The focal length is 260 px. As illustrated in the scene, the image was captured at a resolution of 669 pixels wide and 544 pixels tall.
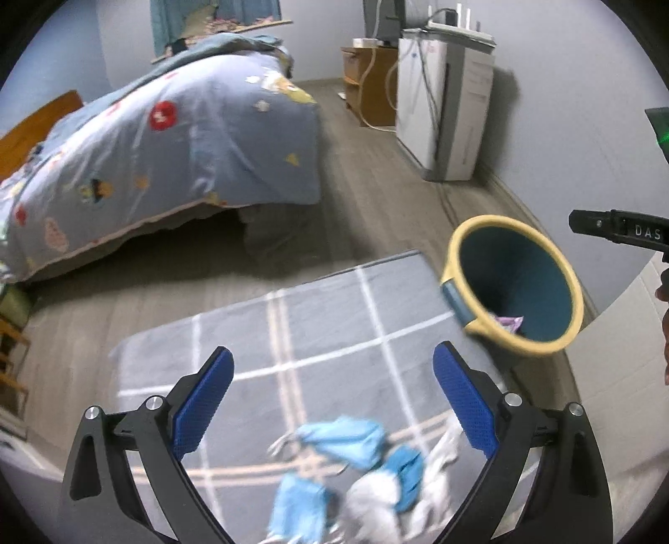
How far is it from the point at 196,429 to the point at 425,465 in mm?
231

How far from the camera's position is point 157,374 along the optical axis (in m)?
0.281

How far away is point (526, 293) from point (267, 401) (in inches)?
20.15

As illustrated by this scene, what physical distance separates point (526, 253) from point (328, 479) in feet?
1.606

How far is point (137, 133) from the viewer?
0.405 meters

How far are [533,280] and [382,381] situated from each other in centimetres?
37.6

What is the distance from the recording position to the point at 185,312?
613 mm

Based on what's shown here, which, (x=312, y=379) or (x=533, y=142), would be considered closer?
(x=312, y=379)

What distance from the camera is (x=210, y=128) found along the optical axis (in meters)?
0.437

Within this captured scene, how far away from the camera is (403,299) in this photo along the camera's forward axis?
339 millimetres

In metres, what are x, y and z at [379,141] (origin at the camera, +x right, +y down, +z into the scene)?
(0.225, -0.691, 1.183)

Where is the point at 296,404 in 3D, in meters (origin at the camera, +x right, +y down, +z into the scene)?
(-0.045, 0.147, 0.267)

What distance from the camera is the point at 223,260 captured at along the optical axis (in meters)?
0.719

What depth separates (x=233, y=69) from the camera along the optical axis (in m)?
0.410

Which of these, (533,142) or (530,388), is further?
(533,142)

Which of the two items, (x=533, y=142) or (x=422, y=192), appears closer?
(x=533, y=142)

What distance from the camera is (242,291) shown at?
648 mm

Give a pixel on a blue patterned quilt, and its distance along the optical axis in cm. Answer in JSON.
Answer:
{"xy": [167, 138], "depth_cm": 43.3}
